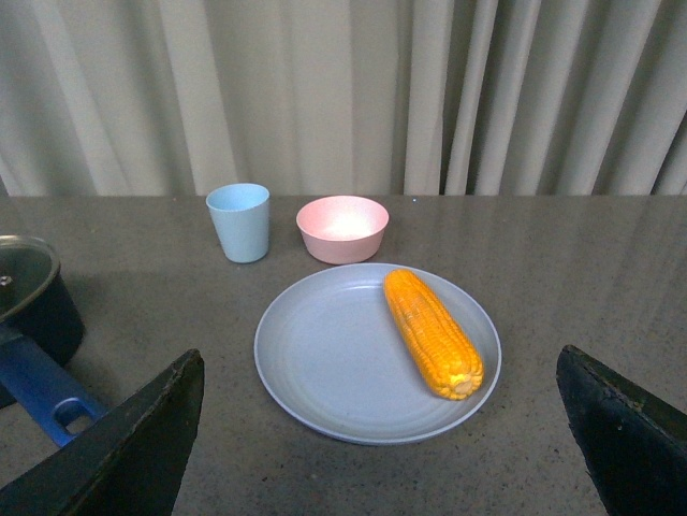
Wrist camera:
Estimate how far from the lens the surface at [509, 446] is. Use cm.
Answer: 33 cm
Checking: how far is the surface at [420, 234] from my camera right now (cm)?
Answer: 60 cm
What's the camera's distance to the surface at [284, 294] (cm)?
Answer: 45 cm
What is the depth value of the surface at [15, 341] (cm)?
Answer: 33 cm
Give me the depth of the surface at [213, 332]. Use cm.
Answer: 44 cm
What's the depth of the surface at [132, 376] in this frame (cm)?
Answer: 39 cm
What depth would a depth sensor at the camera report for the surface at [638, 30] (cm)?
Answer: 56 cm
